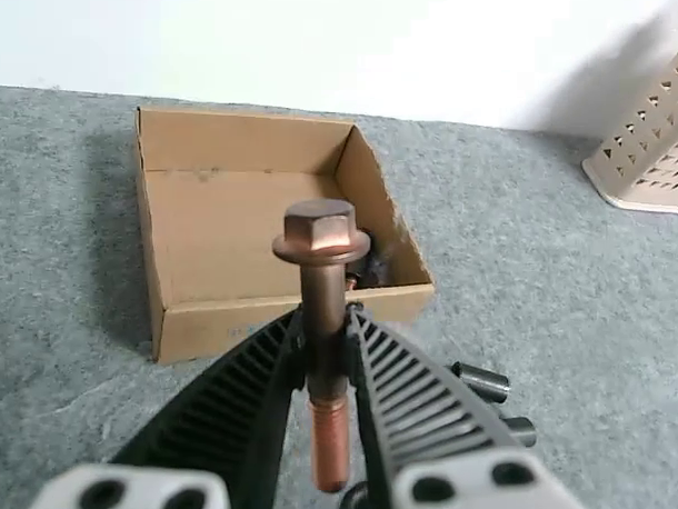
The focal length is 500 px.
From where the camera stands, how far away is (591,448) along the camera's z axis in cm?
32.0

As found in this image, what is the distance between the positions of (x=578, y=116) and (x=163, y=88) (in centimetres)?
44.6

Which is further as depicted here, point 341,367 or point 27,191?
point 27,191

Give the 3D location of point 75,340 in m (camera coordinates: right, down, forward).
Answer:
(-0.137, 0.045, 0.261)

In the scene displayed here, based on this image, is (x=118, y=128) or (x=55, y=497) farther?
(x=118, y=128)

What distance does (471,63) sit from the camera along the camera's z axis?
1.547 ft

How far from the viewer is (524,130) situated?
0.563 m

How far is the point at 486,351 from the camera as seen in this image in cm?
34.3

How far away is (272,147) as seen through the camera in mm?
369

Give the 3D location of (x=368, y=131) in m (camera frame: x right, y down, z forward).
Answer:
(0.027, -0.114, 0.466)

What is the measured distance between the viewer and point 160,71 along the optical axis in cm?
39.3

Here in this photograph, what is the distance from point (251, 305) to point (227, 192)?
0.452 feet

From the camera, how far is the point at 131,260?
0.991ft

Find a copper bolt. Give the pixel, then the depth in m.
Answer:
(322, 236), 0.115 m

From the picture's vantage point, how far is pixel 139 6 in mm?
351

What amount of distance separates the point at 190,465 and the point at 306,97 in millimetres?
407

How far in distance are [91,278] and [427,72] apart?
1.112ft

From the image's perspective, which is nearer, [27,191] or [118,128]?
[27,191]
